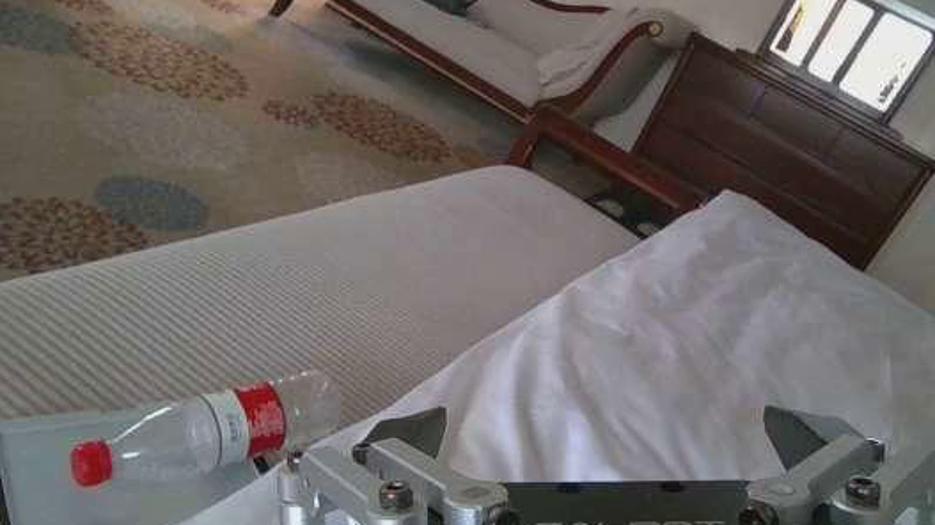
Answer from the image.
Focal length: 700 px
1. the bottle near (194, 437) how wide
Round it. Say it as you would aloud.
six centimetres
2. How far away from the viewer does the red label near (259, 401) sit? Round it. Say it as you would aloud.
sixty centimetres
